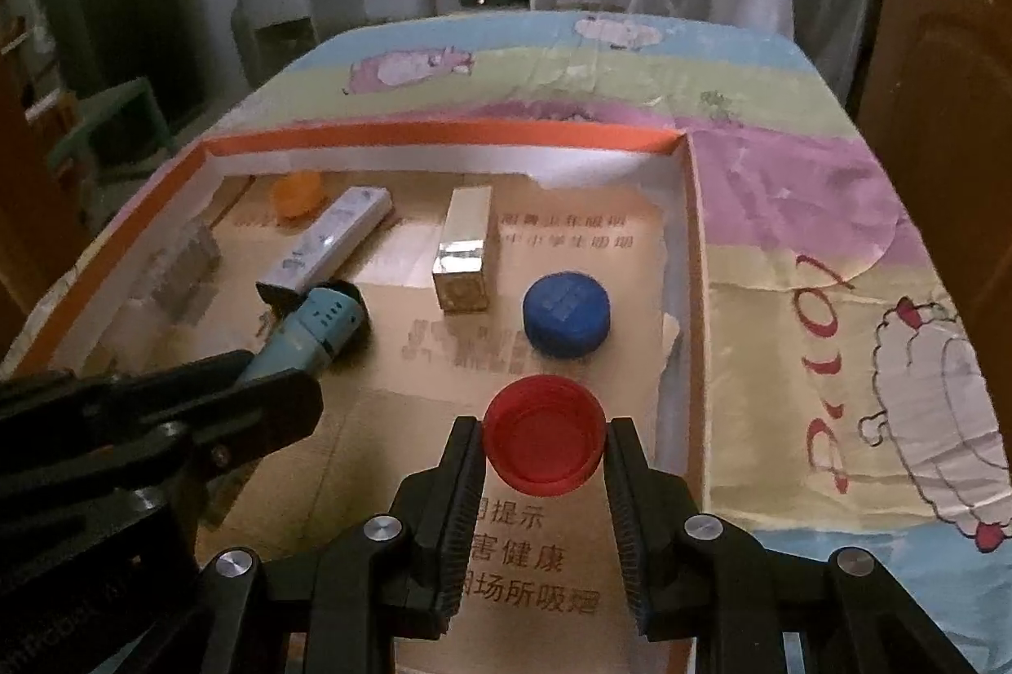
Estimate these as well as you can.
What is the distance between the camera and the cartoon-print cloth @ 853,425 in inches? 5.9
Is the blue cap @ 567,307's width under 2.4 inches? yes
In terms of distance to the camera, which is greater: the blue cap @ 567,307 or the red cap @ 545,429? blue cap
